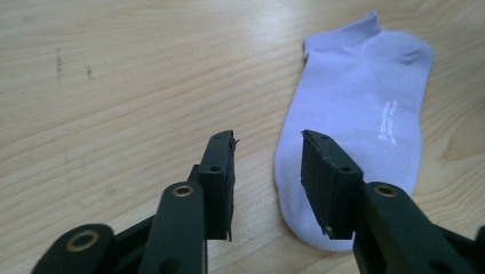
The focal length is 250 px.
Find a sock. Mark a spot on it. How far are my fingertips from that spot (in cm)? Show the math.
Where the fingertips would meet: pixel (263, 153), depth ≈ 11.4 cm
Sock: pixel (357, 99), depth ≈ 17.0 cm
Forward = object depth − fingertip depth = 17.0 − 11.4 = 5.6 cm
Right of the fingertips ≈ 6.9 cm
Down from the fingertips ≈ -3.3 cm
Total distance = √(forward² + right² + down²) = √(5.6² + 6.9² + (-3.3)²) = 9.5 cm
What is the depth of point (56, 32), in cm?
21.1
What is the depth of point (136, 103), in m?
0.171
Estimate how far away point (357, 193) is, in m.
0.074
